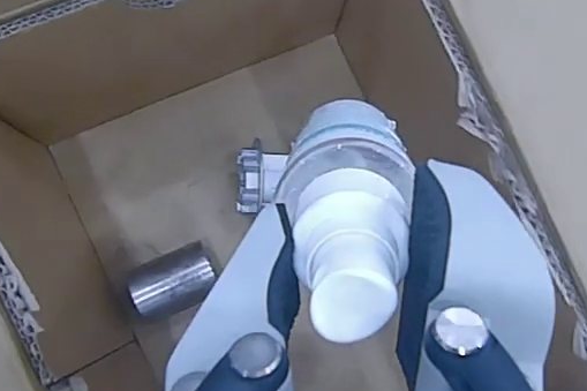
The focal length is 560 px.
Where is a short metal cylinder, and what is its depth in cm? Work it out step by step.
Position in the image: (177, 279)
Edges: (159, 258), (182, 309)
Apparent span = √((182 − 159)² + (309 − 258)²) = 56 px
Physical span ≈ 3.5 cm
Distance = focal length × physical span ÷ apparent span = 560 × 3.5 ÷ 56 = 35.0 cm
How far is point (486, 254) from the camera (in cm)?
10.1
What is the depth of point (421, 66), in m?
0.313
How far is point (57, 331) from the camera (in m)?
0.248
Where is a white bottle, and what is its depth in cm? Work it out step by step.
Position in the image: (346, 186)
Edges: (289, 217), (408, 226)
Apparent span = √((408 − 289)² + (226 − 217)²) = 119 px
Physical span ≈ 2.5 cm
Distance = focal length × physical span ÷ apparent span = 560 × 2.5 ÷ 119 = 11.8 cm
